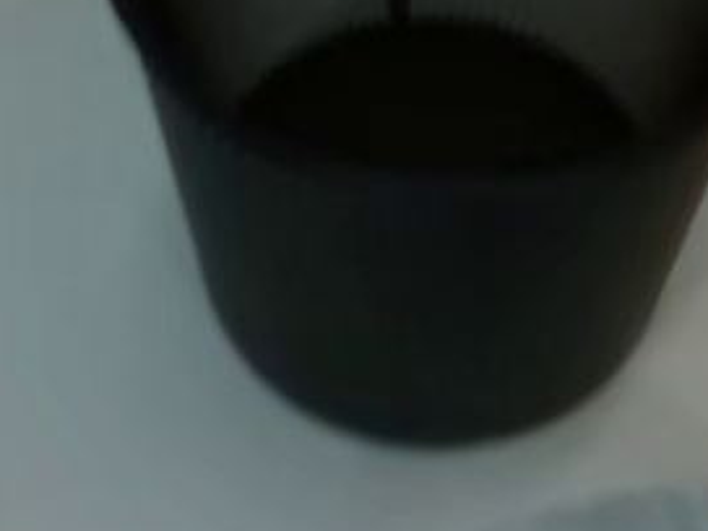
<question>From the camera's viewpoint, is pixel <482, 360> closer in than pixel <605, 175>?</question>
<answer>No.</answer>
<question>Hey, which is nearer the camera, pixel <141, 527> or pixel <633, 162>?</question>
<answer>pixel <633, 162></answer>
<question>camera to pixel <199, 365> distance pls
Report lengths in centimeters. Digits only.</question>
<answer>26.1</answer>
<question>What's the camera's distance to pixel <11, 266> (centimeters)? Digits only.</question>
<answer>26.8</answer>
